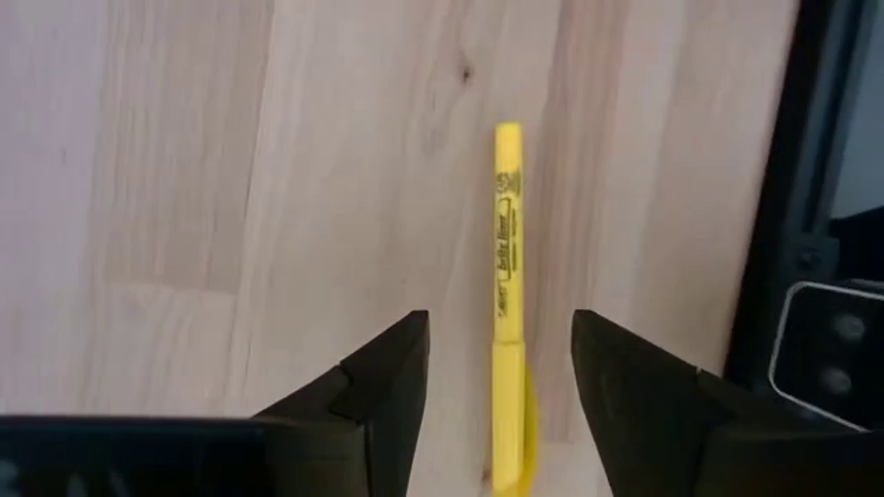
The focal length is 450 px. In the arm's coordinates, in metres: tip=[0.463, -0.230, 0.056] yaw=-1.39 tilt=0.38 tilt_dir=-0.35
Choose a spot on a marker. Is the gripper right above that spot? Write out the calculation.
Marker: at (504, 304)
Spot straight below the gripper: (444, 301)
Gap right in the image: about 0.019 m
Gap up in the image: about 0.001 m
Image right, in the arm's axes = (cos(yaw), sin(yaw)) = (cos(-1.39), sin(-1.39)) = (0.180, -0.984)
Image up, in the arm's axes = (-sin(yaw), cos(yaw)) = (0.984, 0.180)
Move = gap right * image right + gap up * image up = 0.019 * (0.180, -0.984) + 0.001 * (0.984, 0.180) = (0.004, -0.019) m
New position = tip + move = (0.463, -0.230) + (0.004, -0.019) = (0.467, -0.249) m
Distance to move = sqrt(0.004^2 + (-0.019)^2) = 0.019 m
Lined up (within 0.02 m)? 0.019 < 0.02, so yes
